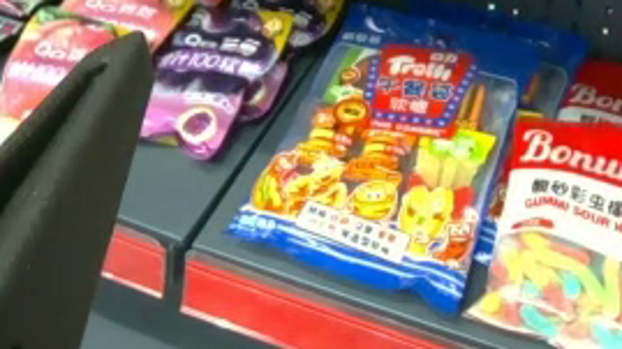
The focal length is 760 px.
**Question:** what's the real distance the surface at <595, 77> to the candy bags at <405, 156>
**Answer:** Around 202 millimeters, point to point.

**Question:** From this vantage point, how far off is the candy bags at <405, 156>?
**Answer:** The camera is 524 millimeters from the candy bags at <405, 156>.

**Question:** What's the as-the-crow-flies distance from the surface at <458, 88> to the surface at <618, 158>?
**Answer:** About 126 millimeters apart.

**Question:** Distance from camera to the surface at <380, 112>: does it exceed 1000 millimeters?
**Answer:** no

